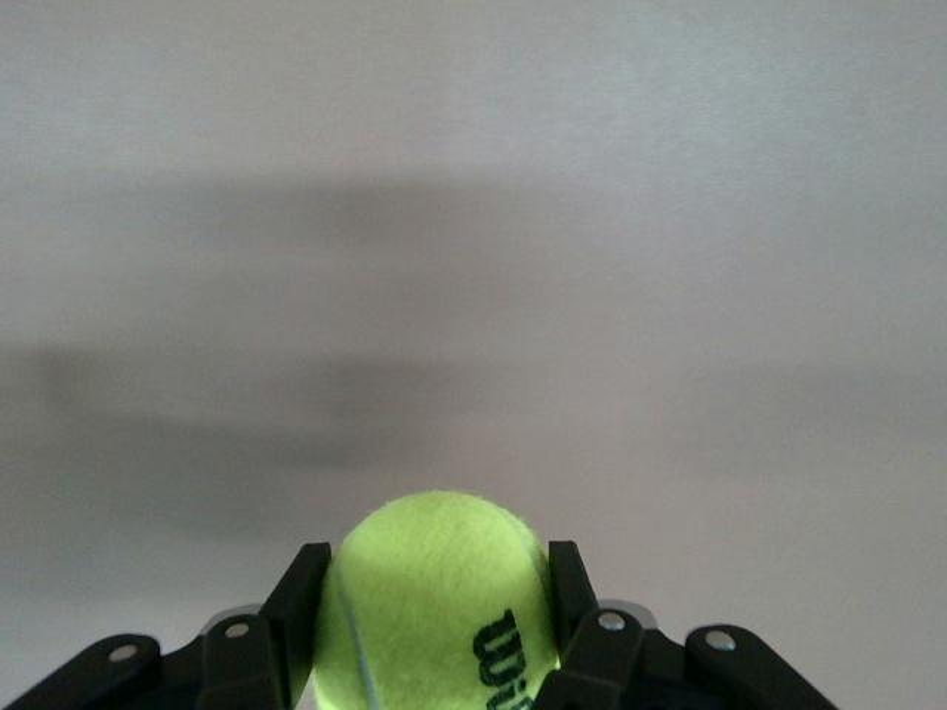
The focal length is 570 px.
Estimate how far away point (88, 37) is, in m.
0.272
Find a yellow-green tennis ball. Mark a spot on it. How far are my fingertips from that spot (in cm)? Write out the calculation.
Where the fingertips would meet: pixel (439, 565), depth: about 16.4 cm
Yellow-green tennis ball: pixel (435, 620), depth: about 12.0 cm
Ahead = object depth - fingertip depth = 12.0 - 16.4 = -4.4 cm
Right of the fingertips: about 0.2 cm
Down from the fingertips: about -0.5 cm
Distance = sqrt(ahead^2 + right^2 + down^2) = sqrt((-4.4)^2 + 0.2^2 + (-0.5)^2) = 4.4 cm
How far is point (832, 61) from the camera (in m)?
0.260
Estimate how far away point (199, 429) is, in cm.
33.9
